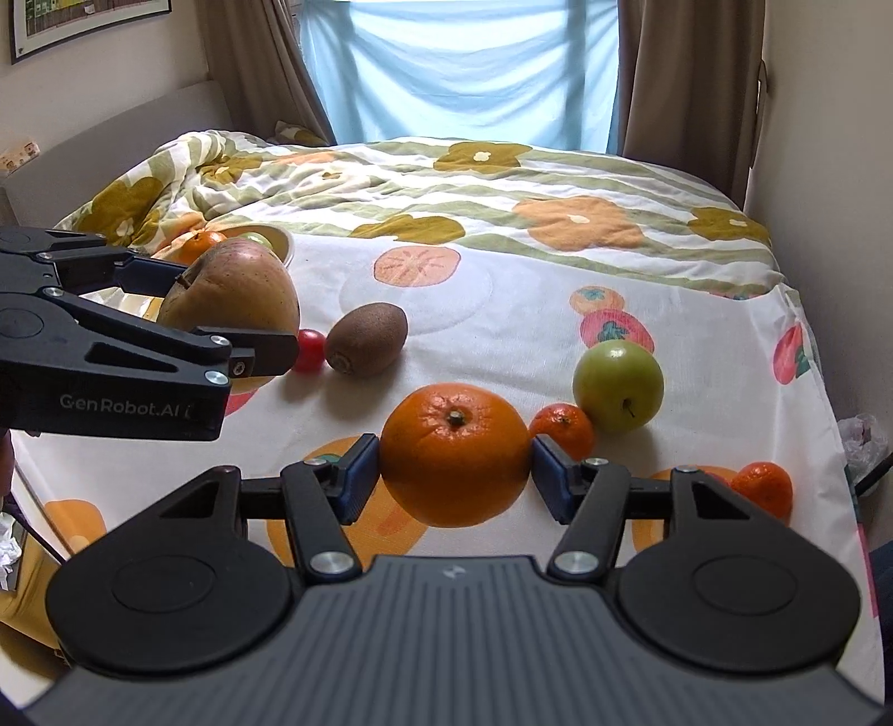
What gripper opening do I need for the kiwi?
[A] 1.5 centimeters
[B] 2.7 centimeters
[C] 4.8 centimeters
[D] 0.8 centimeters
C

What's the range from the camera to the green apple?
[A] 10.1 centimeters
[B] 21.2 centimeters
B

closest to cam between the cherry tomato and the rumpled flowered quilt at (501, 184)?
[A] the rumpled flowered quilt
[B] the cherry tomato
B

